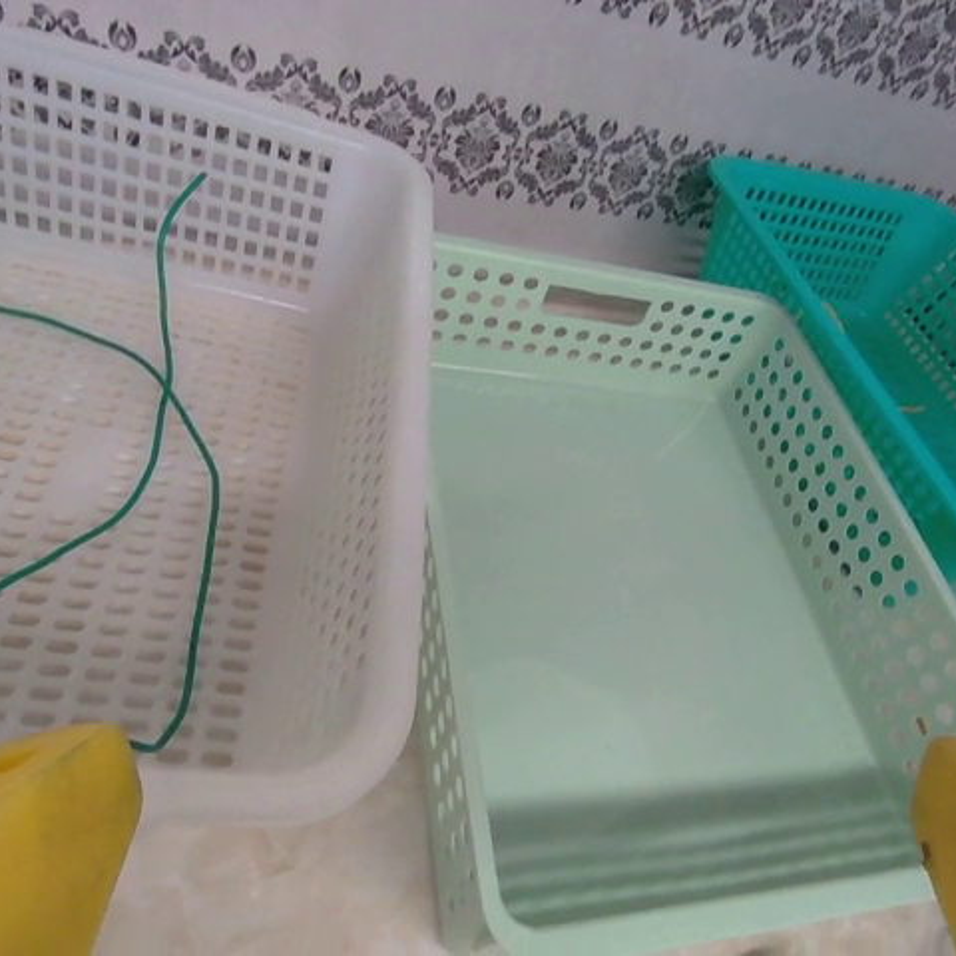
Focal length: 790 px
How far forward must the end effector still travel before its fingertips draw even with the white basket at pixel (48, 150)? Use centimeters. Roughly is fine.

36cm

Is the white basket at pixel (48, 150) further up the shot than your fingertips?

Yes

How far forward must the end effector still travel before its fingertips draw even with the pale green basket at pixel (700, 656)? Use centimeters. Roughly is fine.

25cm

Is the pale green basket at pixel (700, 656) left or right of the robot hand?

Right

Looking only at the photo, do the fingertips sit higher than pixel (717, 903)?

Yes

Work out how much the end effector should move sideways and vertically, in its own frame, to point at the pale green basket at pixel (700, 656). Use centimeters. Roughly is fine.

Right: 9cm, then down: 18cm

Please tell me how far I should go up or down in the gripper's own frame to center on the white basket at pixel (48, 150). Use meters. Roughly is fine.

Up: 0.05m

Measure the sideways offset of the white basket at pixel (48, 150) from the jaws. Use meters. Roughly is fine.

Left: 0.24m

